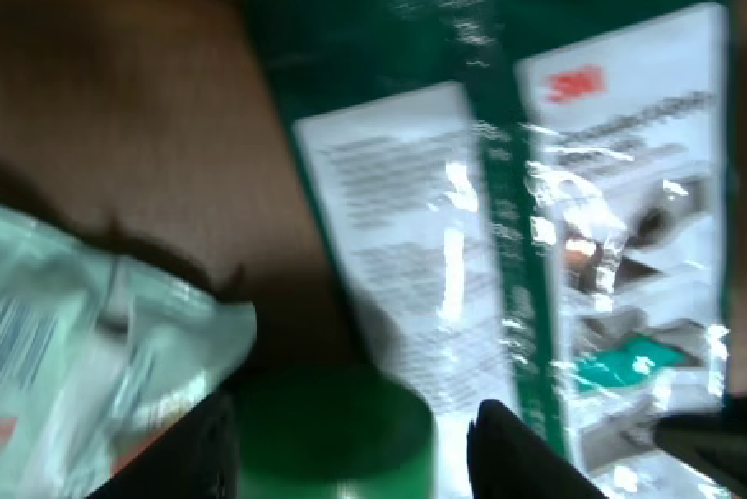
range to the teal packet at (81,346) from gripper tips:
8.3 centimetres
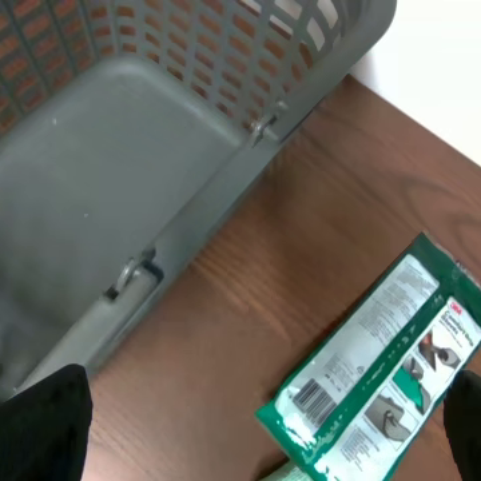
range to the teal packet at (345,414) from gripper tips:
36.3 centimetres
